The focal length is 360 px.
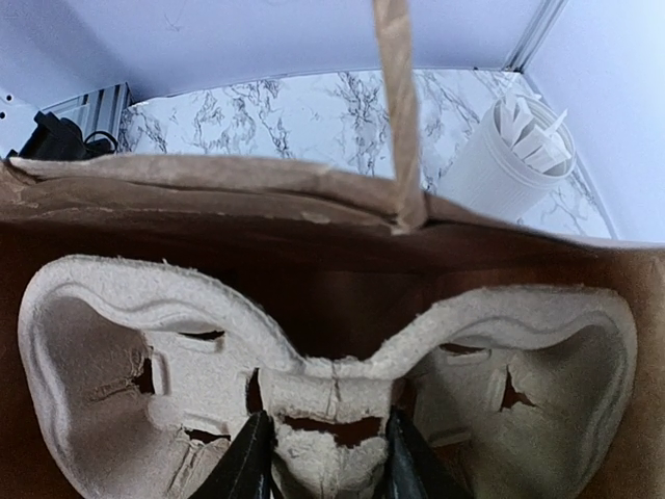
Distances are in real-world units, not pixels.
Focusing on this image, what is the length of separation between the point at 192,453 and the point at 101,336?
56 mm

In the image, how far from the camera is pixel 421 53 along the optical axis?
56.5 cm

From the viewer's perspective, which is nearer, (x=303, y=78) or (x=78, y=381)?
(x=78, y=381)

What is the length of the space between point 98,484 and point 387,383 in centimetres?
11.5

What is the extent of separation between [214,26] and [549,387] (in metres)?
0.552

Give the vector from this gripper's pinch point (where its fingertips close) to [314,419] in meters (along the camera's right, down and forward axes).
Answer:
(-0.003, -0.011, -0.015)

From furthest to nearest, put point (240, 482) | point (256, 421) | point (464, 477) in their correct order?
point (464, 477)
point (256, 421)
point (240, 482)

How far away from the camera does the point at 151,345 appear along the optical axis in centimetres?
12.2

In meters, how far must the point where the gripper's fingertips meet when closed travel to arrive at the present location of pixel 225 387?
0.044

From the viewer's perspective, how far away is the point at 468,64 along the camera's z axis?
60.4cm

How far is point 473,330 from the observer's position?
0.252 feet

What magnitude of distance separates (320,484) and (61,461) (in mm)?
97

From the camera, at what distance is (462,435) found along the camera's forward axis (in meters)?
0.112

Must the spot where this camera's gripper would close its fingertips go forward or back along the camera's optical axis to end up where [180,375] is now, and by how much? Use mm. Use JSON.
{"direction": "forward", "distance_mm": 28}

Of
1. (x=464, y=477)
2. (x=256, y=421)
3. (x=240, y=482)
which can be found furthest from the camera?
(x=464, y=477)

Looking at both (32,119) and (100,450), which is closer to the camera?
(100,450)

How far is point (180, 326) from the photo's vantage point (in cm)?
8.5

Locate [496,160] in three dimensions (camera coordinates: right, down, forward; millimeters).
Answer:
(161, -80, 303)

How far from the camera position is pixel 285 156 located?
0.440 m

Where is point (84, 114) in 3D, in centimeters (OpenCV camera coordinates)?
(-37.5, -20.6, 45.0)

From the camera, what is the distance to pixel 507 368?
0.112m

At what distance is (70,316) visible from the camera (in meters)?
0.092

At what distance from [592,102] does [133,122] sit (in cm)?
73.5

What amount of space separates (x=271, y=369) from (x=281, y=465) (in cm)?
2.6

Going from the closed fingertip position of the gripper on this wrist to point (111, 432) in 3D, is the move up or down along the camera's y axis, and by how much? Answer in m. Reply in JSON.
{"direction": "down", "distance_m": 0.019}

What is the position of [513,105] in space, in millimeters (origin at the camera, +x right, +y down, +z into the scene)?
(145, -108, 234)

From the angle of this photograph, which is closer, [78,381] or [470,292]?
[470,292]
